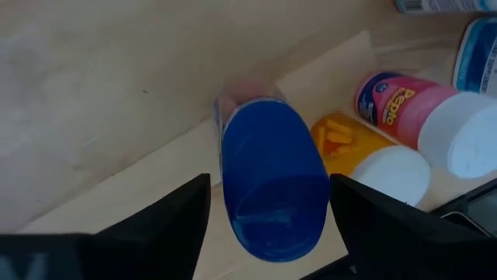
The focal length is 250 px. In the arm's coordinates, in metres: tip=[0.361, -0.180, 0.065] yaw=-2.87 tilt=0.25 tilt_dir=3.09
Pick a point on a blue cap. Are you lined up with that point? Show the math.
Blue cap: at (275, 176)
Spot straight below the gripper: (273, 186)
Error right in the image: about -0.008 m
Error up in the image: about 0.020 m
Image right, in the arm's axes = (cos(yaw), sin(yaw)) = (cos(-2.87), sin(-2.87)) = (-0.963, -0.268)
Image up, in the arm's axes = (-sin(yaw), cos(yaw)) = (0.268, -0.963)
Move = error right * image right + error up * image up = -0.008 * (-0.963, -0.268) + 0.020 * (0.268, -0.963) = (0.013, -0.017) m
Target = tip + move = (0.361, -0.180) + (0.013, -0.017) = (0.374, -0.197) m
Distance to move = sqrt(0.013^2 + (-0.017)^2) = 0.021 m
Lined up (within 0.02 m)? 0.021 >= 0.02, so no
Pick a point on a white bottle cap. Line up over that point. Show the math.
White bottle cap: at (394, 171)
Spot straight below the gripper: (273, 186)
Error right in the image: about 0.063 m
Error up in the image: about -0.002 m
Image right, in the arm's axes = (cos(yaw), sin(yaw)) = (cos(-2.87), sin(-2.87)) = (-0.963, -0.268)
Image up, in the arm's axes = (-sin(yaw), cos(yaw)) = (0.268, -0.963)
Move = error right * image right + error up * image up = 0.063 * (-0.963, -0.268) + (-0.002) * (0.268, -0.963) = (-0.061, -0.015) m
Target = tip + move = (0.361, -0.180) + (-0.061, -0.015) = (0.300, -0.195) m
Distance to move = sqrt((-0.061)^2 + (-0.015)^2) = 0.063 m
Lined up already (within 0.02 m)? 0.063 >= 0.02, so no
